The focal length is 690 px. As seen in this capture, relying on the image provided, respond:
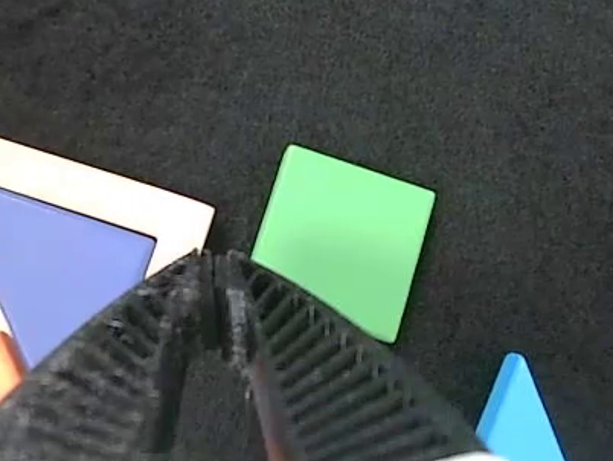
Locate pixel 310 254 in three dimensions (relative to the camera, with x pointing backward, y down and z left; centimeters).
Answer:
(-15.3, 0.5, -0.1)

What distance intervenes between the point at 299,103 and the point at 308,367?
0.078 meters

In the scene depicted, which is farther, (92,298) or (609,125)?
(609,125)

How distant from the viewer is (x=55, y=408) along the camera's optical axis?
9.1cm

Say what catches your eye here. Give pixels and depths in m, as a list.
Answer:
- light blue triangle (532,451): 0.157 m

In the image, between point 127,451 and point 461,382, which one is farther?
point 461,382

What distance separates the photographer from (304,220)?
0.504ft

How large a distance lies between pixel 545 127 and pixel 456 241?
1.45 inches

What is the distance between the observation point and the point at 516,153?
0.562ft

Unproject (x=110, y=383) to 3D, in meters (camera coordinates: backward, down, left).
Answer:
(-0.096, 0.021, 0.027)

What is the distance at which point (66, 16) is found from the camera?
0.156 metres

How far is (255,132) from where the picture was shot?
162 mm

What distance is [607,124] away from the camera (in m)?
0.176

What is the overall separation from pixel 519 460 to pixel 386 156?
7.2 centimetres

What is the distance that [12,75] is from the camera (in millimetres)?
154

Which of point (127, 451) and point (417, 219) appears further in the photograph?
point (417, 219)

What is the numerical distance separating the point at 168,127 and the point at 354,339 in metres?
0.075

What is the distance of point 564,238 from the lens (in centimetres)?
17.1
